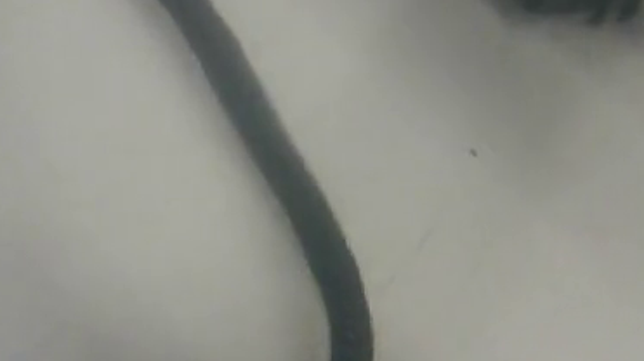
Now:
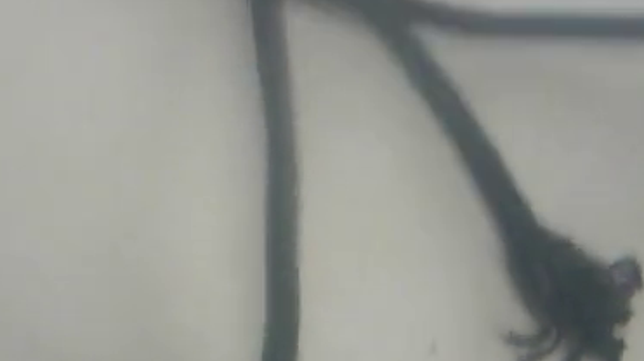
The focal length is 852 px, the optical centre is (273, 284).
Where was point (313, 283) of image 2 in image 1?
[310, 140]
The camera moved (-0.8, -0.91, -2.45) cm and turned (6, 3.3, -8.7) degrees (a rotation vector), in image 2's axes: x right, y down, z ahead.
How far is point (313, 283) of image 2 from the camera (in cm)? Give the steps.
Same point in image 1: (310, 140)
Lens distortion: small
With the camera's turn undone = (310, 140) rotated by (-6, -3.3, 8.7) degrees = (275, 234)
Shift in y = 234 - 283 = -49 px
Pixels from centre = 234 - 284 = -50 px
Depth = (focal length · move down - pixels from centre · move ahead) / shift = (852 · (-0.91) - (-50) · (-2.45)) / (-49) = (-775.32 - 122.5) / (-49) = -897.82 / (-49) = 18.3 cm
